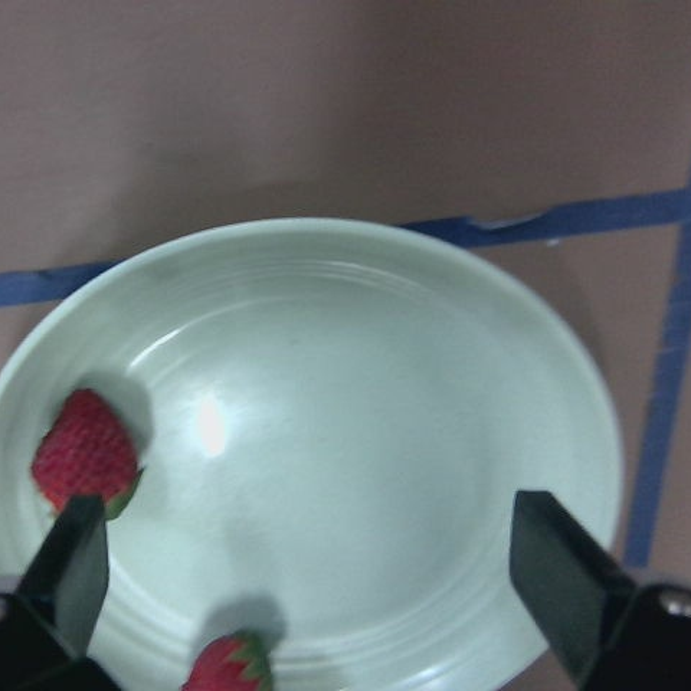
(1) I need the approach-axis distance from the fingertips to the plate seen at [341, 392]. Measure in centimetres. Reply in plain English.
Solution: Something like 5.0 cm.
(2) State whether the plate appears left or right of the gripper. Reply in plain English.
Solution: My answer: right.
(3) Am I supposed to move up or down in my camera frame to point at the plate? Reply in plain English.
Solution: Up in the wrist-cam view.
